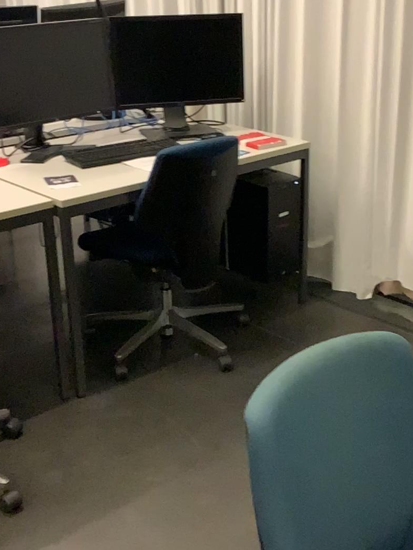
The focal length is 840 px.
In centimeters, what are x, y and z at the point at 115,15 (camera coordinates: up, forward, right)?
(105, 339, -37)

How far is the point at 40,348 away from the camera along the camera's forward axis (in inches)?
131

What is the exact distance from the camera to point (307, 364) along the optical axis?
1150 mm

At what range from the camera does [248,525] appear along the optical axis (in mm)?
2328

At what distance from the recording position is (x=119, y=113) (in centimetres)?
343

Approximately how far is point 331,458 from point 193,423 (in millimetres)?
1696

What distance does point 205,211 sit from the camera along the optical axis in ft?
9.78

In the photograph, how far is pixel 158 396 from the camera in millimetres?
3001

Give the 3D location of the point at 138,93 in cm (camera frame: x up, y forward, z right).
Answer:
(75, 347, -28)

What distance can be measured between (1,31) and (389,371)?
8.18 feet

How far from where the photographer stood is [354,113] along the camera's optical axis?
351 centimetres

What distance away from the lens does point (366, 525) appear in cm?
119

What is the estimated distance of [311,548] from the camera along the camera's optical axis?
3.55 ft

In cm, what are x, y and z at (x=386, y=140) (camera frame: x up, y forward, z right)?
(55, 338, 73)

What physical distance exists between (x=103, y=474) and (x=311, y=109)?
6.27 feet
